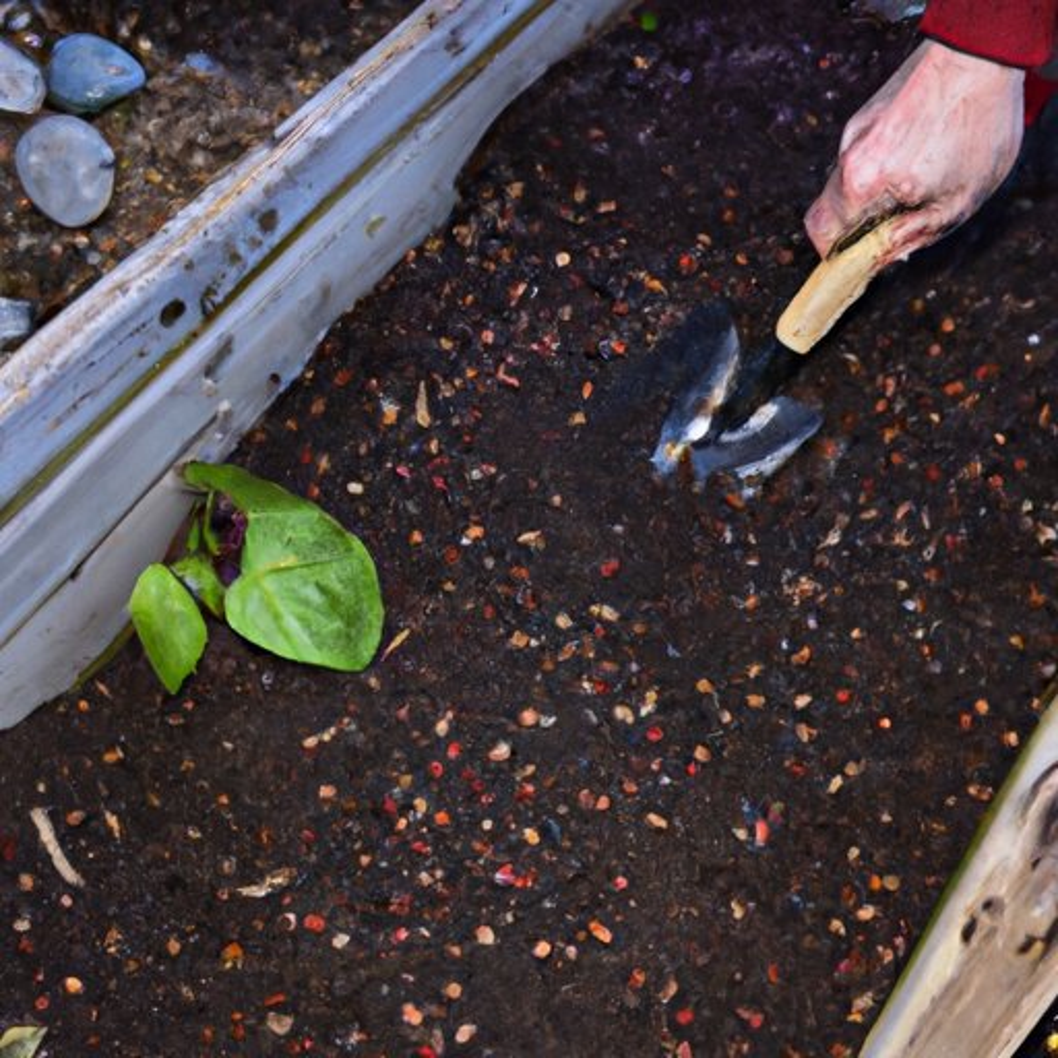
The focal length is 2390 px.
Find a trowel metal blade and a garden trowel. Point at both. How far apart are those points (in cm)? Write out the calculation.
Trowel metal blade: pixel (703, 379), depth ≈ 119.7 cm
Garden trowel: pixel (755, 377), depth ≈ 119.5 cm
Offset in the image plane ≈ 2.6 cm
Depth offset = 119.7 − 119.5 = 0.2 cm
Total distance = √(offset in the image plane² + depth offset²) = √(2.6² + 0.2²) = 2.6 cm
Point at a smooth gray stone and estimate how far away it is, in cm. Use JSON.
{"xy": [67, 170], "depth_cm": 111.8}
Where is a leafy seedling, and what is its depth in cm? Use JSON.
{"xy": [259, 581], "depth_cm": 112.4}
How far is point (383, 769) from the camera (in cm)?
113.4
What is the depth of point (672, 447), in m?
1.185
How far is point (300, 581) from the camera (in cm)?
112.8
